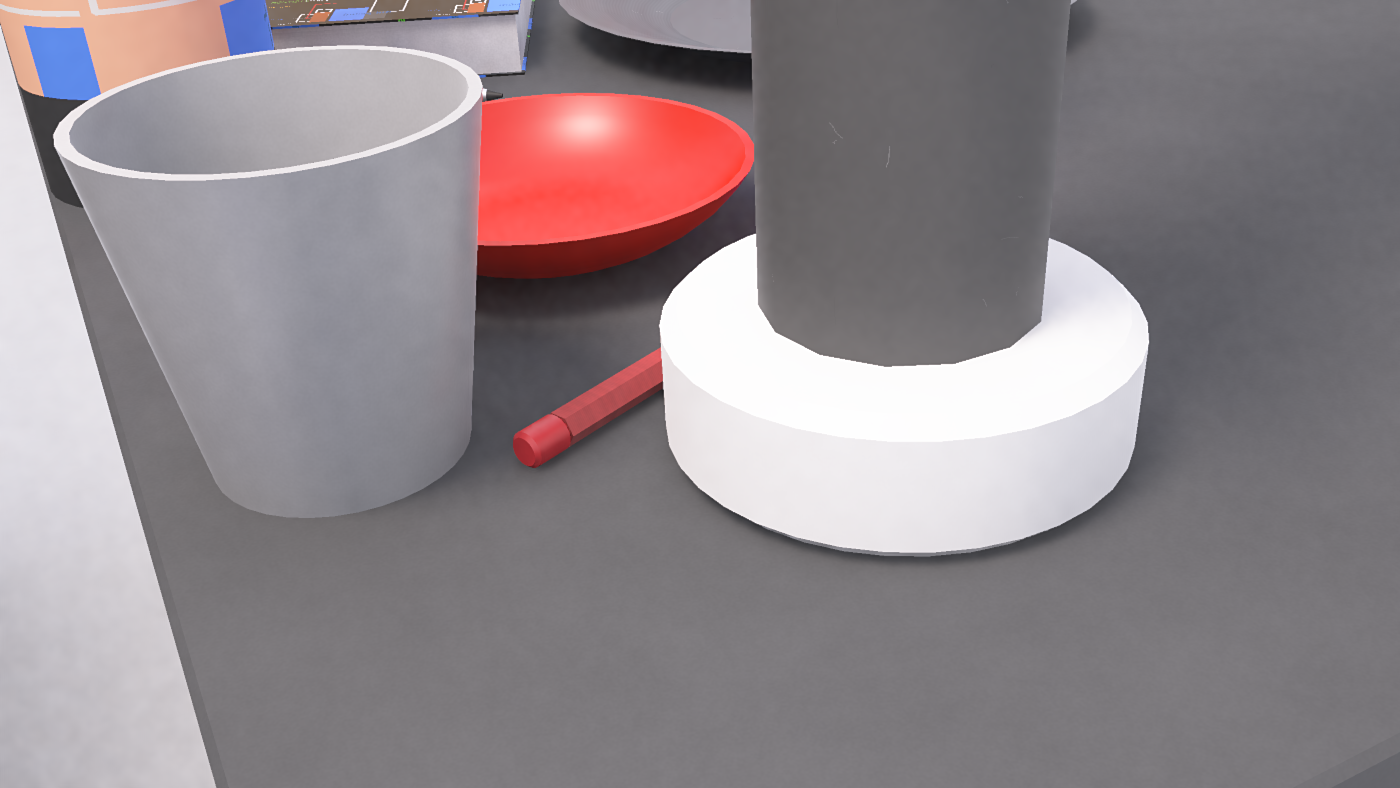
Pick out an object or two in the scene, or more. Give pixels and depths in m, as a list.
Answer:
- cup (300, 263): 0.268 m

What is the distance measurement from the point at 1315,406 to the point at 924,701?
0.480 ft

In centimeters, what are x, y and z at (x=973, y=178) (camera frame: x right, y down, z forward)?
(5.3, -4.2, 26.7)

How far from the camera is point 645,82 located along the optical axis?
0.580 m

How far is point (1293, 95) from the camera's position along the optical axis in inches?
20.88

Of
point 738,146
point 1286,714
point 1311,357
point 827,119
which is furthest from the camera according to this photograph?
point 738,146

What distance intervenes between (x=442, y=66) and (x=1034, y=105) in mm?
135

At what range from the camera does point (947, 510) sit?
0.277m

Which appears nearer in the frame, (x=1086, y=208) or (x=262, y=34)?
(x=1086, y=208)

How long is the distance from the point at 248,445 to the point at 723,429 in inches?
4.08

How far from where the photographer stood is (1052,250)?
13.13 inches

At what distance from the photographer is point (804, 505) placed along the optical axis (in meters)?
0.283

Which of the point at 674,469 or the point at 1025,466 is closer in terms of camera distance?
the point at 1025,466

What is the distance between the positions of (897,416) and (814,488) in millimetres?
24

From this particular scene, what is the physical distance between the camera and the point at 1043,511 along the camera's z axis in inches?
11.17

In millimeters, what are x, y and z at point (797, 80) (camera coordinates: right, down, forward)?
(19, -61, 268)

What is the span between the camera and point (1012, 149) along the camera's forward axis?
0.880 feet

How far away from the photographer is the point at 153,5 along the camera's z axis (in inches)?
17.60
